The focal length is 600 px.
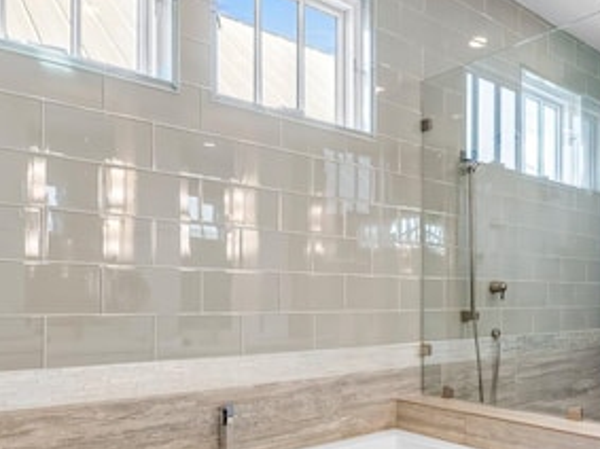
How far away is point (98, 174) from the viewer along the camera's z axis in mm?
2090

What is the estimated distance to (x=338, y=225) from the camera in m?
2.63

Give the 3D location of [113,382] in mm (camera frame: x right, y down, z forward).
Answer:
(-596, 525, 2018)

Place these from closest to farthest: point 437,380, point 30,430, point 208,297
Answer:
point 30,430 → point 208,297 → point 437,380

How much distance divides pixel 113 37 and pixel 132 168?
482 millimetres

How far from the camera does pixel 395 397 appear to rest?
8.85ft

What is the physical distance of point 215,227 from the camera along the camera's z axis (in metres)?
2.29

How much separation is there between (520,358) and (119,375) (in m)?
1.78

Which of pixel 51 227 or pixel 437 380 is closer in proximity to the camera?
pixel 51 227

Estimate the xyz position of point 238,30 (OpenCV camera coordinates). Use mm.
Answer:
(-219, -745, 2577)

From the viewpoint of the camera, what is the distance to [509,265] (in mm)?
2918

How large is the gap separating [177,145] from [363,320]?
1076 millimetres

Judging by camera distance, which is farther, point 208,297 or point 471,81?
point 471,81

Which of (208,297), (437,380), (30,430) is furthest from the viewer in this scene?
(437,380)

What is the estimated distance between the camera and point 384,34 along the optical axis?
9.66 ft

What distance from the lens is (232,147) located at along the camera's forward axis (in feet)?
7.79

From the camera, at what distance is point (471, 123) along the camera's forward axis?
2.99m

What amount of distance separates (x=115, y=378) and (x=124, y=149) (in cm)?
75

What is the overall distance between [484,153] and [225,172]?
1.36 m

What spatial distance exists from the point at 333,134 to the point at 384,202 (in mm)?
400

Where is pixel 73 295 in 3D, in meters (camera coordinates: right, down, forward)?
(-0.69, 0.24, 1.99)

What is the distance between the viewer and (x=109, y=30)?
2.30 meters

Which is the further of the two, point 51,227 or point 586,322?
point 586,322
